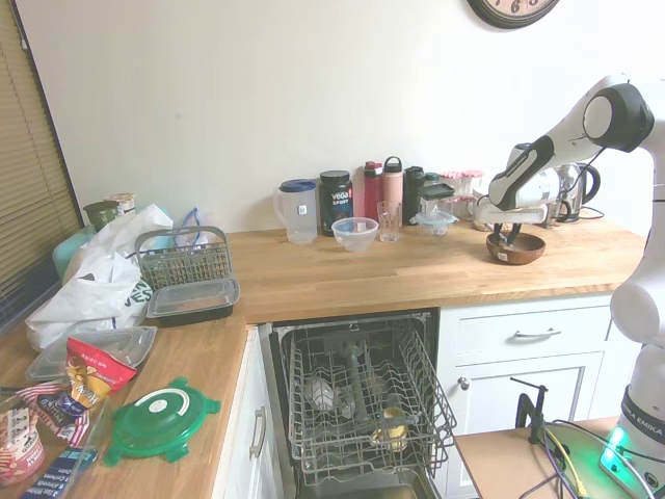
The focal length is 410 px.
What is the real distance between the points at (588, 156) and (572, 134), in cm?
6.7
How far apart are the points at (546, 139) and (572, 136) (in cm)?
5.4
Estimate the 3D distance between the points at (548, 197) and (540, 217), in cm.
19.5
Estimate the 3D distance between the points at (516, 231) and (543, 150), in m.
0.429
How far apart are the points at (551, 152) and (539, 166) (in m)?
0.043
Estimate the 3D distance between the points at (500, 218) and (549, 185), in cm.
22.1
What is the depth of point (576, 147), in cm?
85.5
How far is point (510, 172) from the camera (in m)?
1.004
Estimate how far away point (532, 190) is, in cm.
103.8
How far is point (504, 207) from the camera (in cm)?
106.0
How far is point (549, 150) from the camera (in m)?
0.888
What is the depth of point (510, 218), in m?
1.242
